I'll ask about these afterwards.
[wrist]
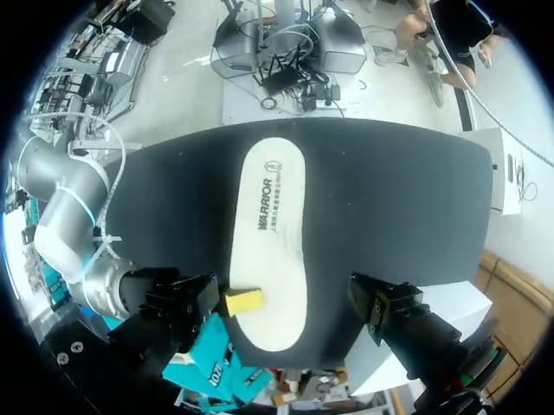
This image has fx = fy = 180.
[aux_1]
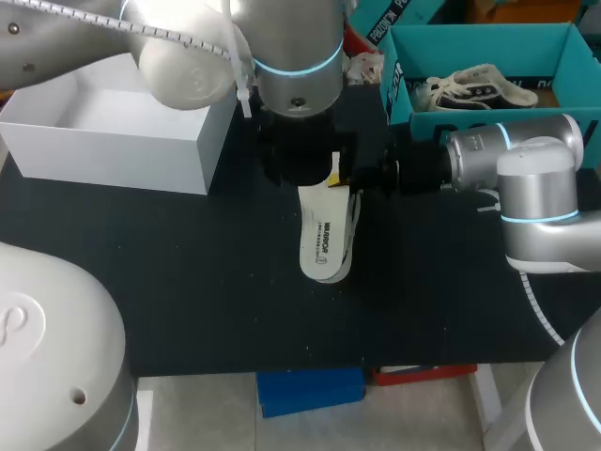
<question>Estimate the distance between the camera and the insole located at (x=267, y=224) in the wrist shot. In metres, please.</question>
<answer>0.183 m</answer>
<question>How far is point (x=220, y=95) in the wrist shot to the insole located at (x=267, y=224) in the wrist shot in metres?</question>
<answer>1.126 m</answer>
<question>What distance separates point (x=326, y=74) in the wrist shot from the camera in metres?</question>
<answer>0.783 m</answer>
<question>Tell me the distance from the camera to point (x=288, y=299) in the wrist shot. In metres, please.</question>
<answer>0.183 m</answer>
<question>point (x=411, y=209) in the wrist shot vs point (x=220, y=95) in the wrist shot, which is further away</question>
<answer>point (x=220, y=95) in the wrist shot</answer>
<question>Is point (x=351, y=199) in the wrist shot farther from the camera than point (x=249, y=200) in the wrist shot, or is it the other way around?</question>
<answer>point (x=351, y=199) in the wrist shot</answer>
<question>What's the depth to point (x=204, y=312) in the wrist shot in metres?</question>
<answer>0.078 m</answer>
